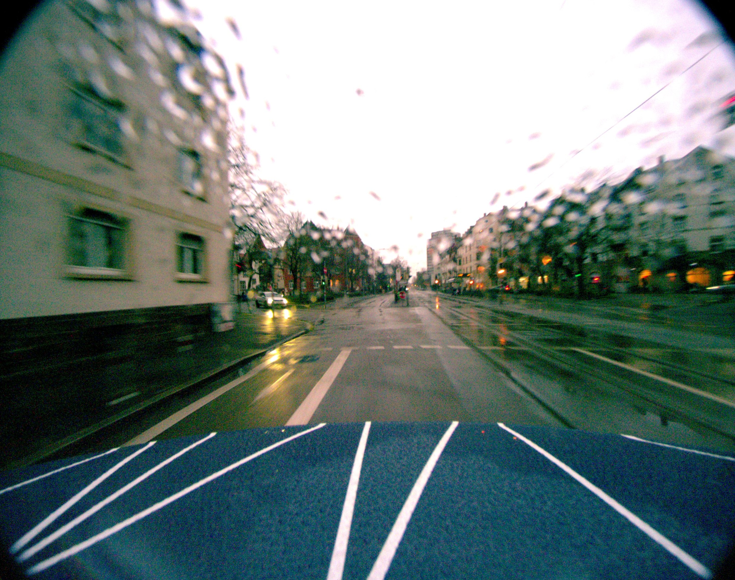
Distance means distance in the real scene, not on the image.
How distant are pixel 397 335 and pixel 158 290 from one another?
24.4 ft

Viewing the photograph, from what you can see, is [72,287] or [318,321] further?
[318,321]

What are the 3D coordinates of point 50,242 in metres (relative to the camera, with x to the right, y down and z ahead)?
(-6.61, -1.05, 5.35)

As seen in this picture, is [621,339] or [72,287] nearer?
[72,287]

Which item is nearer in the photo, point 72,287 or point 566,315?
point 72,287

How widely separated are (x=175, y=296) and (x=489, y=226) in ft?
241

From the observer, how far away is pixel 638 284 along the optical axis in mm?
42128

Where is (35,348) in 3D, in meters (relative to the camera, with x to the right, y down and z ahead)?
(-6.51, 1.08, 5.04)

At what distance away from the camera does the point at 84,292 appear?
5.90 m

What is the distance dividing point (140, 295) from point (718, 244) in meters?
63.8

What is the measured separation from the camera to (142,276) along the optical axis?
285 inches

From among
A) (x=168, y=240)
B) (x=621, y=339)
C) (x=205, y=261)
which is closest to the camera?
(x=621, y=339)

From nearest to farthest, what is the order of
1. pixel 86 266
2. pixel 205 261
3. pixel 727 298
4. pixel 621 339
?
pixel 86 266 < pixel 621 339 < pixel 205 261 < pixel 727 298

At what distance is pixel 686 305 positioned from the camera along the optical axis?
1589 cm

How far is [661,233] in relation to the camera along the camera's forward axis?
39.1 metres

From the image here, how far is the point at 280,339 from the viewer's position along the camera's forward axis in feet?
31.1

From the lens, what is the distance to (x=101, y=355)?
6.16 metres

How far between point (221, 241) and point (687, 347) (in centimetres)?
1441

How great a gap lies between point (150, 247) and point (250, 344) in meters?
3.98

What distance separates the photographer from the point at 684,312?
12742 mm

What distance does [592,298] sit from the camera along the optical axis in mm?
23182

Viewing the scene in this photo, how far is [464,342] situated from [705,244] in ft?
180

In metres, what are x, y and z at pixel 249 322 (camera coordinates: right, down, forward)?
(-6.59, 1.63, 14.22)
